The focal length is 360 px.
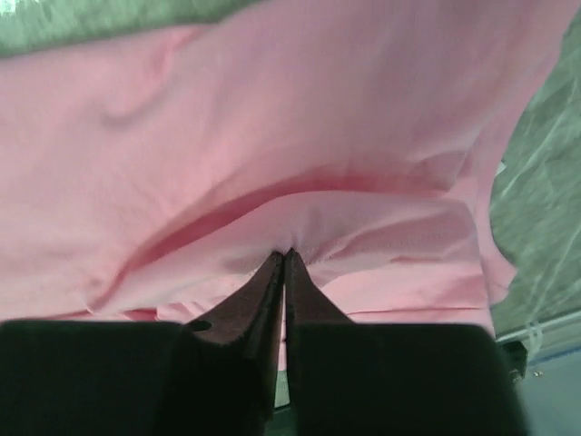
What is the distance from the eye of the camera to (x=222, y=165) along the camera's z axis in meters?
0.159

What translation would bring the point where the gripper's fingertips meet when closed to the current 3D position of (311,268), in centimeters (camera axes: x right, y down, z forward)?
(1.2, 0.7, 2.8)

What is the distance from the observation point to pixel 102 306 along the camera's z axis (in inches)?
7.72

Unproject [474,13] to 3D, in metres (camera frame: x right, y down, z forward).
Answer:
(0.068, -0.078, 0.136)

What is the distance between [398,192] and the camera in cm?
17.8

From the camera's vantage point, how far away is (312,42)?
0.440ft

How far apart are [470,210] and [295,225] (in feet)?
0.333

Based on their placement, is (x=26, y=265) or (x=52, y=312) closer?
(x=26, y=265)

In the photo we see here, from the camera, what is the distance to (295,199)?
164 mm

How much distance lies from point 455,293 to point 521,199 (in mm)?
72

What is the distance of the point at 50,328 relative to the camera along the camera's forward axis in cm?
3.4

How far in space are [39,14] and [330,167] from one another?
0.405 ft

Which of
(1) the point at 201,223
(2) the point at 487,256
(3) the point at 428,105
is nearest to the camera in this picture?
(3) the point at 428,105

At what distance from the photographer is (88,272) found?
0.182 m

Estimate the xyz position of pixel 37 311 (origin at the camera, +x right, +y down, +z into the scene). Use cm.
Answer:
(-14.6, 5.3, 19.8)

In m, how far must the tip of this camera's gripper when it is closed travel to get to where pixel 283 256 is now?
0.010

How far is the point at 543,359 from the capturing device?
351mm

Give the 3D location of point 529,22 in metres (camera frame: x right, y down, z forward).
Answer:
(0.091, -0.076, 0.139)

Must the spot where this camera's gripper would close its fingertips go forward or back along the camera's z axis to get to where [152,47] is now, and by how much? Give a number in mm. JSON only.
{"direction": "back", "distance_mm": 20}

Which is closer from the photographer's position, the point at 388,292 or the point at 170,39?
the point at 170,39

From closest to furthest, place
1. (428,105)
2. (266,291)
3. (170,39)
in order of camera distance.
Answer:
(266,291), (170,39), (428,105)

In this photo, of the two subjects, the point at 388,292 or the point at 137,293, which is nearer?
the point at 137,293

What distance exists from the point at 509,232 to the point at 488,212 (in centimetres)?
3.3

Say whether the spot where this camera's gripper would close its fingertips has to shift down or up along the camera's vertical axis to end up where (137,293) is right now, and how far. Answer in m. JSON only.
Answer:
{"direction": "down", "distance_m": 0.022}

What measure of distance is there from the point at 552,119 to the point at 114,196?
0.708ft

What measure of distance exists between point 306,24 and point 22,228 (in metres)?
0.152

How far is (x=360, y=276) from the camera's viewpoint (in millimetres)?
215
